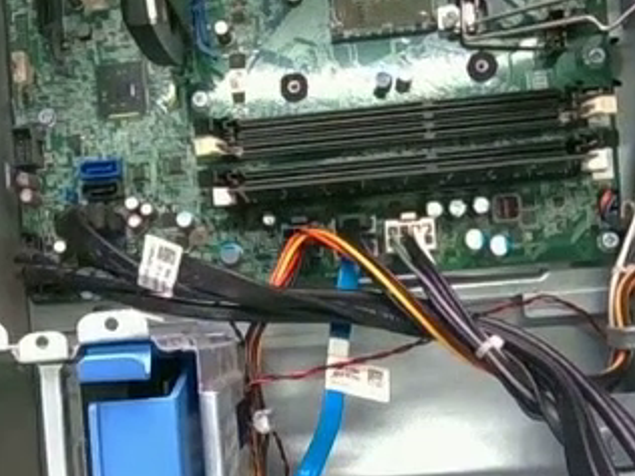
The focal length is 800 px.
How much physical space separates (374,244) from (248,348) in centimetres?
7.4

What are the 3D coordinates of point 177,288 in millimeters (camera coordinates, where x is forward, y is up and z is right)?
(264, -17, -47)

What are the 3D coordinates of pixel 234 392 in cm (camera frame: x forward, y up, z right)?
(24.3, -4.8, -2.6)

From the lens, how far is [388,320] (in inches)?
10.93

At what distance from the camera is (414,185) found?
316mm

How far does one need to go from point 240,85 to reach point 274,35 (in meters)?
0.025

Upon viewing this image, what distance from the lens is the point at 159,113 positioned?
0.338 meters

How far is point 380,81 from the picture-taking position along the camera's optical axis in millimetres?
334

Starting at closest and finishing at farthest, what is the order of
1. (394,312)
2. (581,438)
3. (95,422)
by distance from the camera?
(95,422), (581,438), (394,312)

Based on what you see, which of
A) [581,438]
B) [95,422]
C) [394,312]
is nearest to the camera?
[95,422]

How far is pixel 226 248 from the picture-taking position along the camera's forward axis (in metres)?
0.326

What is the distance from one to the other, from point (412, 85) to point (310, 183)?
0.214 feet

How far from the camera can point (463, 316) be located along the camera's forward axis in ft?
0.894

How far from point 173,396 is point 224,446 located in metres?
0.026

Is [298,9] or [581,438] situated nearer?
[581,438]

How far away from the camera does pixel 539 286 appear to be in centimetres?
33.5

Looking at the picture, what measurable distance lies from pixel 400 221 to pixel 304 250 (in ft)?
0.127

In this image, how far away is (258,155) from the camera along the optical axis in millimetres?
328

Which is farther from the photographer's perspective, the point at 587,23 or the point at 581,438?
the point at 587,23

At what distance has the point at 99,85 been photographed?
1.112 ft

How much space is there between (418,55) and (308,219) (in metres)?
0.080

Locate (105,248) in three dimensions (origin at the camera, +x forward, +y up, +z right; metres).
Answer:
(0.272, -0.003, -0.073)
